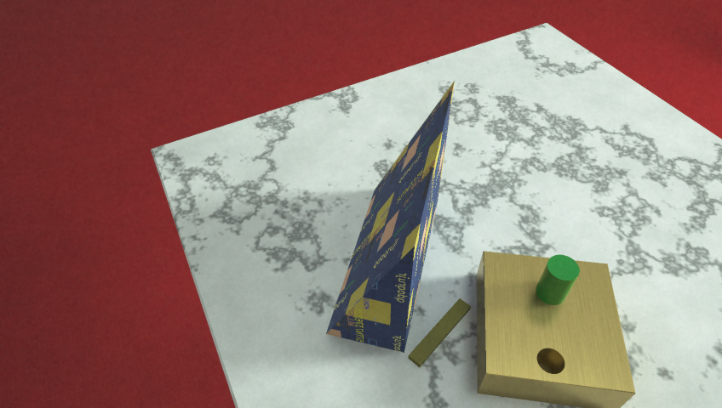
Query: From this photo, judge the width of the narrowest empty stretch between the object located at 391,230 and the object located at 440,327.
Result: Roughly 0.2 in.
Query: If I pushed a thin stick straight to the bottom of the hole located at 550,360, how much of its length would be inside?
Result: Roughly 1.0 in.
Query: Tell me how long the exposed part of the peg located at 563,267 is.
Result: Roughly 1.3 in.
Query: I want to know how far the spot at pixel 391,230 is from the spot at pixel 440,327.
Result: Roughly 3.8 in.
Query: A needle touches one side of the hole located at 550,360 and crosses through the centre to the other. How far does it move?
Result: Roughly 0.7 in.
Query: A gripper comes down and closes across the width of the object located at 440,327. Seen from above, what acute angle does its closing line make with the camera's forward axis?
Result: Roughly 47 degrees.
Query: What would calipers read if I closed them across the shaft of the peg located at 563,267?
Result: Roughly 0.8 in.
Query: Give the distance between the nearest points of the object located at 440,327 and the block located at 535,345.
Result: Roughly 0.2 in.
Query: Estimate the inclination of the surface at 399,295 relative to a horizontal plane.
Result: Roughly 90 degrees.
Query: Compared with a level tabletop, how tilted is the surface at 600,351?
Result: Roughly 0 degrees.
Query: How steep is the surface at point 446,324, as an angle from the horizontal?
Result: Roughly 1 degree.
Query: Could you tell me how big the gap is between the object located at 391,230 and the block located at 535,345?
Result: Roughly 1.8 in.
